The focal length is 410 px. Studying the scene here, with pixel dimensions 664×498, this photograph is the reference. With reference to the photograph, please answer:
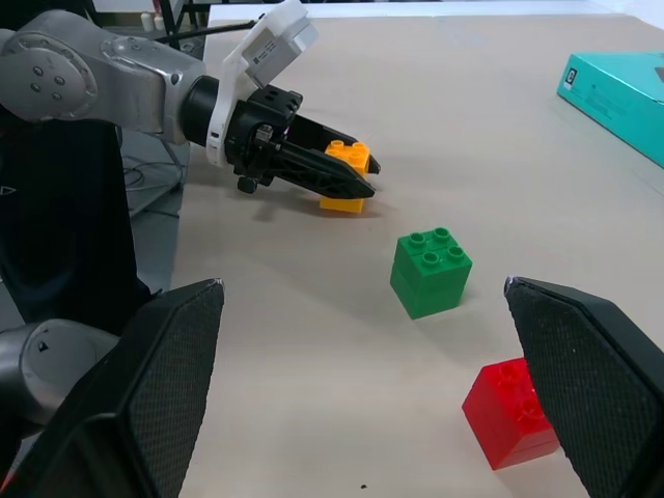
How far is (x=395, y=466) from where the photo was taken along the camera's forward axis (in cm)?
17.4

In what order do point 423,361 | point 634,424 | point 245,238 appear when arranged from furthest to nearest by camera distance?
point 245,238, point 423,361, point 634,424

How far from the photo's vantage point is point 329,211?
301mm

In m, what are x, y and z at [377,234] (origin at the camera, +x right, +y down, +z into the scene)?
(0.034, -0.009, 0.282)

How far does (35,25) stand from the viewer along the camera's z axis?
236mm

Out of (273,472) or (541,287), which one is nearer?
(541,287)

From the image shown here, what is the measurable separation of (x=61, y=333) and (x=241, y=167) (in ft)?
0.760

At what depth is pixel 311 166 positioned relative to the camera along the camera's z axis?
0.264 m

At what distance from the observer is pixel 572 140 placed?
15.39 inches

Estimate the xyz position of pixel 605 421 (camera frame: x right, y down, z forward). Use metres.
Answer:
(0.045, 0.028, 0.066)

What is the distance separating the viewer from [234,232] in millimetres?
282

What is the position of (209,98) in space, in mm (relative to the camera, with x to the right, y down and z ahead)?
(-77, -97, 263)

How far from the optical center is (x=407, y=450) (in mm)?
179

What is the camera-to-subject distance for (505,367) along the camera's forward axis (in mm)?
163

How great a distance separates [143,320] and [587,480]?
0.082 m

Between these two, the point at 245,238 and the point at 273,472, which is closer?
the point at 273,472

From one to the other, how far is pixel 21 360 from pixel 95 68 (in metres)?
0.234

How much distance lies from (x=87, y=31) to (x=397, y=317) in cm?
25.4

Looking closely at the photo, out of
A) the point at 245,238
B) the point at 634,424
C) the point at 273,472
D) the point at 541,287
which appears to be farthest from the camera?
the point at 245,238

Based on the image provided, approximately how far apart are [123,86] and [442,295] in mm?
227

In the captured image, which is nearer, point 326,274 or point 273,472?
point 273,472

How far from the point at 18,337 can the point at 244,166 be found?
245 millimetres

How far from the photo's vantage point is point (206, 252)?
0.267m
